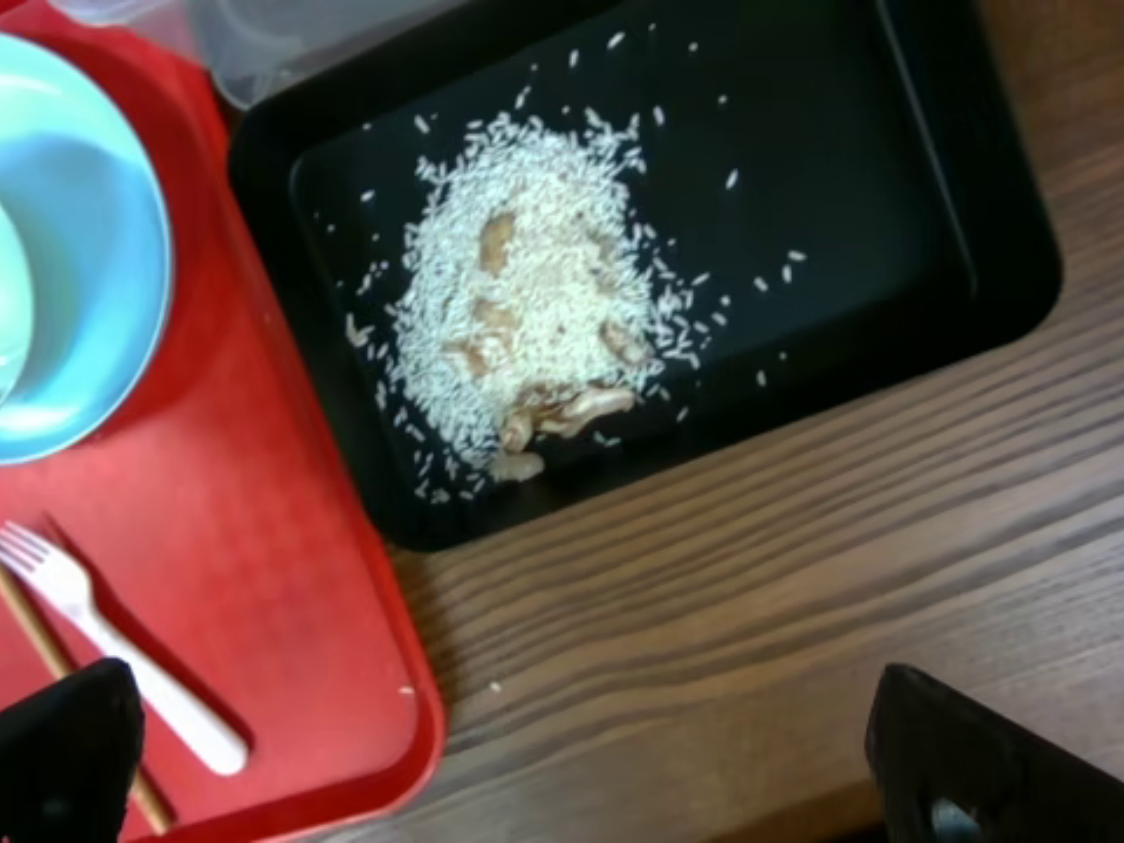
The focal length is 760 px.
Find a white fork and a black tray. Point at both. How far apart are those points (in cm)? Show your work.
White fork: pixel (29, 553), depth ~ 36.1 cm
Black tray: pixel (862, 127), depth ~ 29.6 cm
Gap across the image ~ 41.0 cm
Depth gap = 36.1 - 29.6 = 6.5 cm
Total distance = sqrt(gap across the image**2 + depth gap**2) = sqrt(41.0**2 + 6.5**2) = 41.5 cm
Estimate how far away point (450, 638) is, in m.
0.35
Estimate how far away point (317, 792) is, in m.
0.36
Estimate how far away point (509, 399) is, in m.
0.32
